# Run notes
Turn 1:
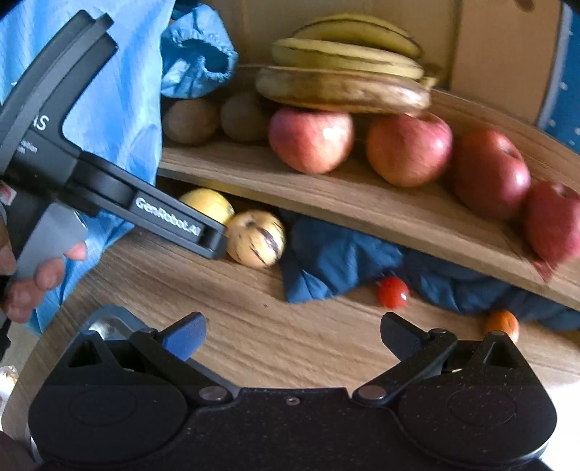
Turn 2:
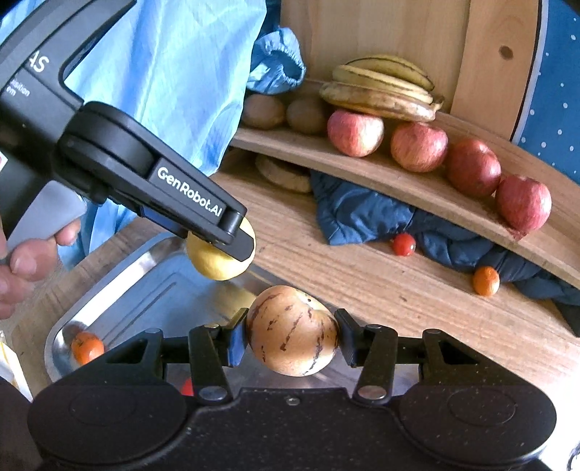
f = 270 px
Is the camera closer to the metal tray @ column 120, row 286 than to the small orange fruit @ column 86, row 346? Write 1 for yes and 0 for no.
0
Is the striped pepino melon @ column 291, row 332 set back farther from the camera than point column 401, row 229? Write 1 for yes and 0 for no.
0
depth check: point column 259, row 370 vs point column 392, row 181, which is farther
It's point column 392, row 181.
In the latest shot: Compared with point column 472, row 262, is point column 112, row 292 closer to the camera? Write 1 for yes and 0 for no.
1
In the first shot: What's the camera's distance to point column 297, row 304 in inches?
It's about 8 in away.
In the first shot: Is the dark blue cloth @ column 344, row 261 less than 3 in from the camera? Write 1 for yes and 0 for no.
0
